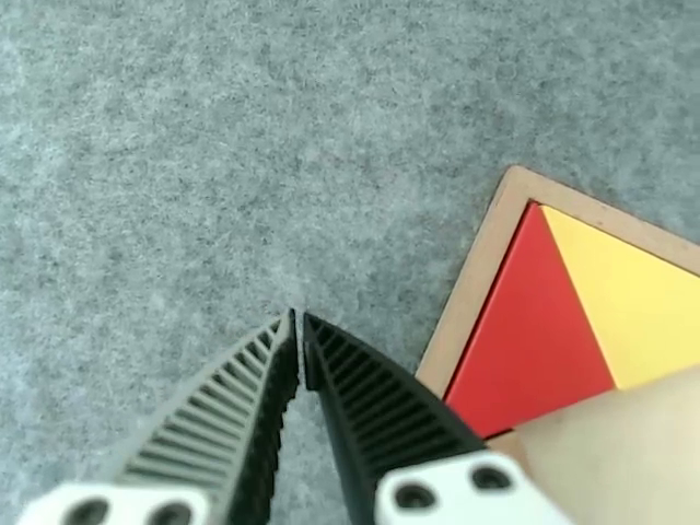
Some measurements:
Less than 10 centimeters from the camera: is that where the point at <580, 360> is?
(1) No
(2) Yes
(1)
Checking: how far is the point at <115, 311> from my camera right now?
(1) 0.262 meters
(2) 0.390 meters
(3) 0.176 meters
(3)
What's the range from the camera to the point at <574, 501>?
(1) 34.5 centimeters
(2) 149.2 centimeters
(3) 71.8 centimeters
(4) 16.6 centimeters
(4)
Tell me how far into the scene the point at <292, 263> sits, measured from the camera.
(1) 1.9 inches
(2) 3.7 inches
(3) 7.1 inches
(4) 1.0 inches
(3)
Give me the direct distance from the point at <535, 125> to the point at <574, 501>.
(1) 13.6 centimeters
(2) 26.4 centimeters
(1)
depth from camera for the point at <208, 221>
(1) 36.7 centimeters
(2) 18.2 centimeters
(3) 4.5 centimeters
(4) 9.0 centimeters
(2)
